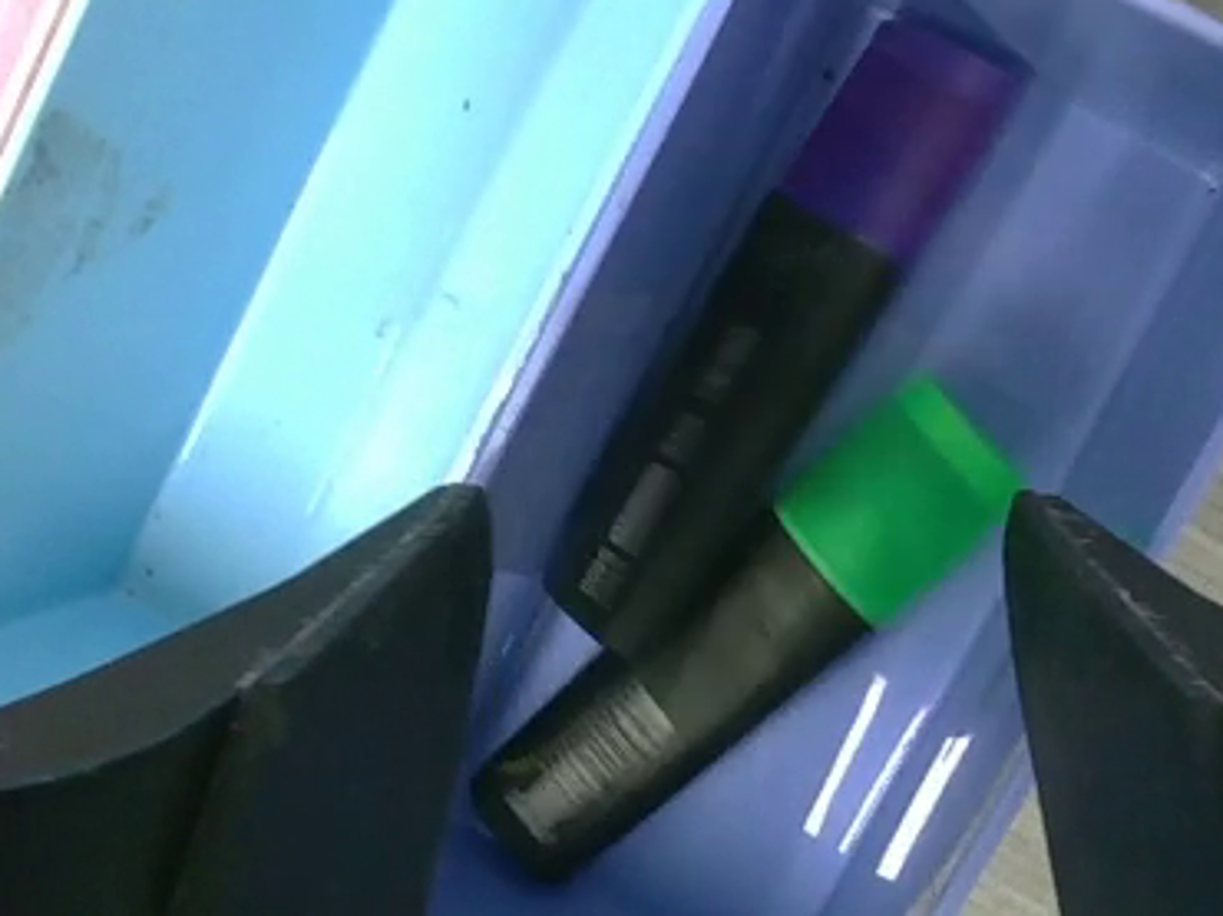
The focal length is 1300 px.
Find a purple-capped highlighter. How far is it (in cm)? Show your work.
Position in the image: (679, 484)
Opposite edges: (588, 631), (956, 42)
Size in pixels = sqrt((956 - 588)**2 + (631 - 42)**2) = 695 px
Real size ~ 11.0 cm
Distance from the camera = focal length * real size / size in pixels = 1300 * 11.0 / 695 = 20.6 cm
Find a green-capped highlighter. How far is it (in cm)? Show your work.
Position in the image: (913, 484)
Opposite edges: (513, 850), (976, 431)
Size in pixels = sqrt((976 - 513)**2 + (850 - 431)**2) = 624 px
Real size ~ 10.4 cm
Distance from the camera = focal length * real size / size in pixels = 1300 * 10.4 / 624 = 21.7 cm
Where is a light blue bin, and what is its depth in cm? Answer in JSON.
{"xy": [474, 11], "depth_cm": 22.3}
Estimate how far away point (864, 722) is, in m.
0.218
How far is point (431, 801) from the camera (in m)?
0.128
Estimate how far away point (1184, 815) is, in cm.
8.7
